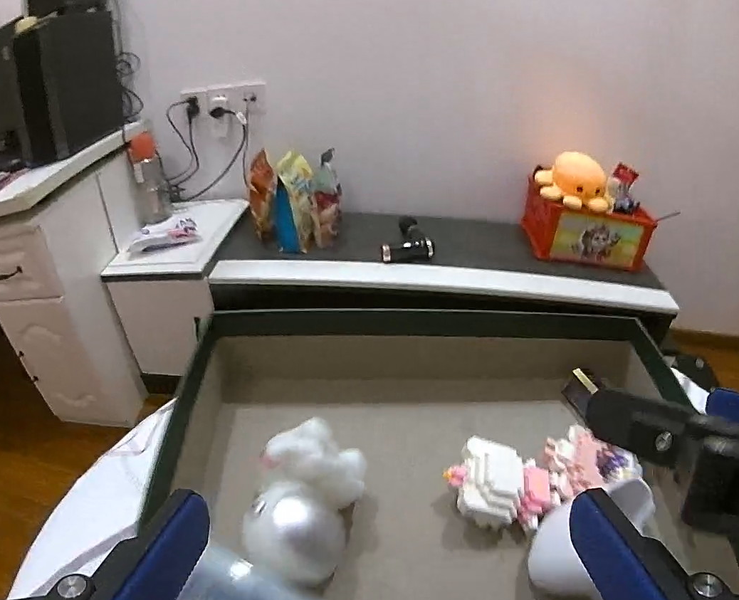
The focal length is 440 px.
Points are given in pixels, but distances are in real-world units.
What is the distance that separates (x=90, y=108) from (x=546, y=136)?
3.992ft

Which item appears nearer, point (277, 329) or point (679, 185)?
point (277, 329)

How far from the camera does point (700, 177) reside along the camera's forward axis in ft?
3.571

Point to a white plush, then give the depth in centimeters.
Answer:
(318, 459), 17.9 centimeters

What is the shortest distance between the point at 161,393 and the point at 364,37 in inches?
45.56

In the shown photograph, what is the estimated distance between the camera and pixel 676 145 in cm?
105.1

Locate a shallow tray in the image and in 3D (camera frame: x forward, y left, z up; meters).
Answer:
[432, 322], at (0.259, -0.037, -0.013)

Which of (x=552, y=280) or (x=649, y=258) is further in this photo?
(x=649, y=258)

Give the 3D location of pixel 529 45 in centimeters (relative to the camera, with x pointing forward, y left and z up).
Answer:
(96.6, -40.4, 68.8)

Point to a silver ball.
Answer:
(293, 530)

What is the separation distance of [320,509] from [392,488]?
60 mm

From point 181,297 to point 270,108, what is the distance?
55.9 centimetres

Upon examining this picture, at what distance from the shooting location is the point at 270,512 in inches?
6.28

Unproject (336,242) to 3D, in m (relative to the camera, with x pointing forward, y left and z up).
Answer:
(1.107, 0.084, 0.147)

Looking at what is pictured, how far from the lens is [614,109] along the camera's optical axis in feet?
3.382

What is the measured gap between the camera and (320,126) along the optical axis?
1136 millimetres

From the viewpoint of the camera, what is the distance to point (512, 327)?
263 millimetres

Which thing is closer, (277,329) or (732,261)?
(277,329)

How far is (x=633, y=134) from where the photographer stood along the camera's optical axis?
1.058 meters

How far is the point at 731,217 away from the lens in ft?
3.737
